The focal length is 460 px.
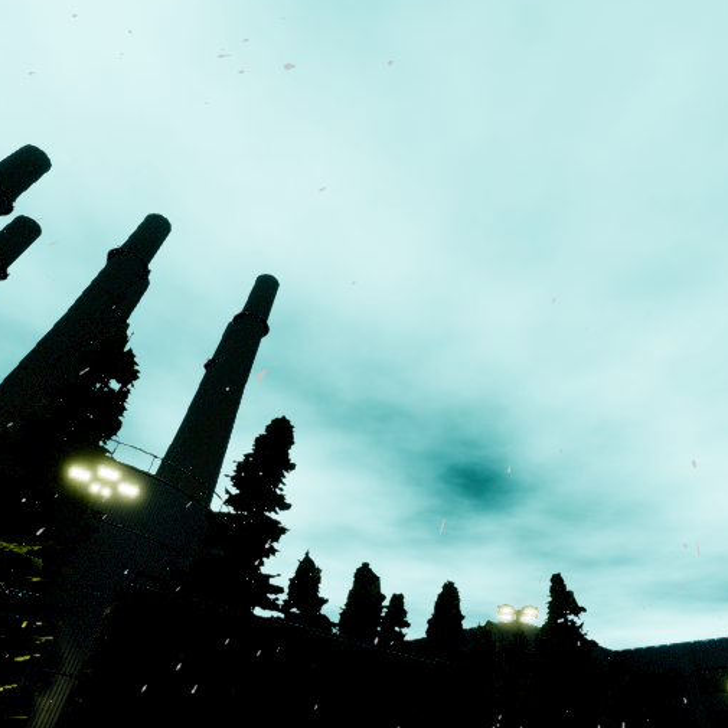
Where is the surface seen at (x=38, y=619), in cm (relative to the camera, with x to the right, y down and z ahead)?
(-1417, 1110, 2087)

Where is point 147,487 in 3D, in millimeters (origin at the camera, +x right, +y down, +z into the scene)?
(-11969, 6858, 26168)

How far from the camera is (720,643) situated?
45058mm

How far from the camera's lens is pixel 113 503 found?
972 inches

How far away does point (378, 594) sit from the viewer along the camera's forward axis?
42.4m

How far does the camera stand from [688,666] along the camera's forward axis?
4634 cm

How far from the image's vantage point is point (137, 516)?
25207 millimetres

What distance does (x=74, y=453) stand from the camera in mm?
21186

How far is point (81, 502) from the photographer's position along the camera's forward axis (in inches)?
853

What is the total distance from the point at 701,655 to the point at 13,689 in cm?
5701

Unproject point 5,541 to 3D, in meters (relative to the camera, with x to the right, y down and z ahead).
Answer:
(-13.82, 6.82, 18.42)

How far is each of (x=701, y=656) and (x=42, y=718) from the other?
183 ft

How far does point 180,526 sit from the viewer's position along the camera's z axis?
27.1m

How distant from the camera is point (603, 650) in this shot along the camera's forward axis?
52170mm

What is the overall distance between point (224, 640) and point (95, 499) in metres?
9.77
